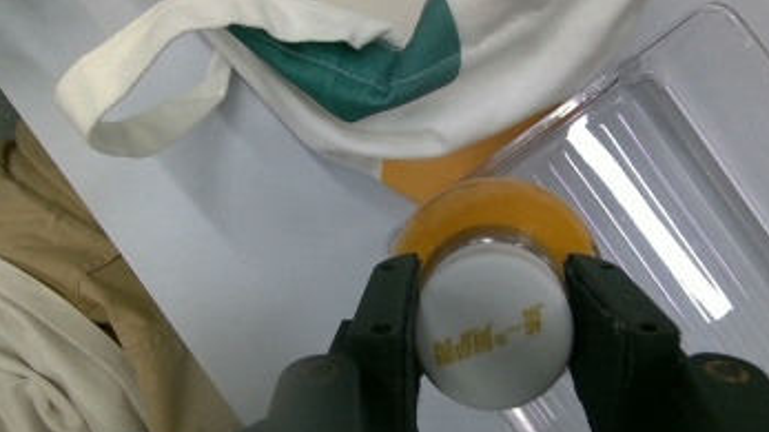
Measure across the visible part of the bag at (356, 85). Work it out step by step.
True size ≈ 20.0 cm
Endpoints: (58, 85), (583, 85)
Size in pixels = 583 - 58 = 525 px
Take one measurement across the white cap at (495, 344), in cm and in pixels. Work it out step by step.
True size ≈ 3.1 cm
Endpoints: (495, 242), (495, 408)
Size in pixels = 408 - 242 = 166 px
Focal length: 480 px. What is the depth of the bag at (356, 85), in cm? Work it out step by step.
Depth = focal length · true size / size in pixels = 480 · 20.0 / 525 = 18.3 cm
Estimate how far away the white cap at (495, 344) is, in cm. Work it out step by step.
Depth = focal length · true size / size in pixels = 480 · 3.1 / 166 = 9.0 cm
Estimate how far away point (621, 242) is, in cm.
25.3
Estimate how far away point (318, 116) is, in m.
0.205
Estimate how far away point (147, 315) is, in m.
0.369
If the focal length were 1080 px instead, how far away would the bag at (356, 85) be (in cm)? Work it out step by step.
Depth = focal length · true size / size in pixels = 1080 · 20.0 / 525 = 41.1 cm
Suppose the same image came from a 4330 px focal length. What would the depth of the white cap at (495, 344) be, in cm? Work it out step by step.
Depth = focal length · true size / size in pixels = 4330 · 3.1 / 166 = 80.9 cm
